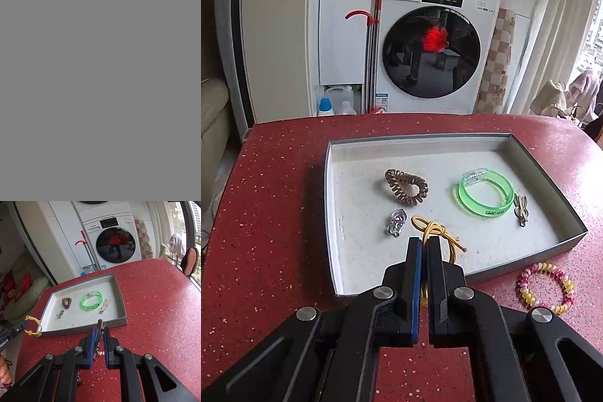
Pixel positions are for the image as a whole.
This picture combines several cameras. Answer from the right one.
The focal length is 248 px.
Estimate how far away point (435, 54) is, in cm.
112.5
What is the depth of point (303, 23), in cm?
65.0
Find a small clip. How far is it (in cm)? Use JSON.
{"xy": [521, 208], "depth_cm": 31.2}
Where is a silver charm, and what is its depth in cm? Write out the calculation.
Position in the image: (395, 223)
Opposite edges: (390, 235), (402, 208)
Size in pixels = √((402 - 390)² + (235 - 208)²) = 30 px
Actual size ≈ 3.3 cm
Distance from the camera = focal length · actual size / size in pixels = 248 · 3.3 / 30 = 27.3 cm
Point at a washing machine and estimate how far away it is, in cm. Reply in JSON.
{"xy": [434, 46], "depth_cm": 109.3}
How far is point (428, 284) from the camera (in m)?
0.086
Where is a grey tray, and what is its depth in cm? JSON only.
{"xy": [558, 194], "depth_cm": 30.8}
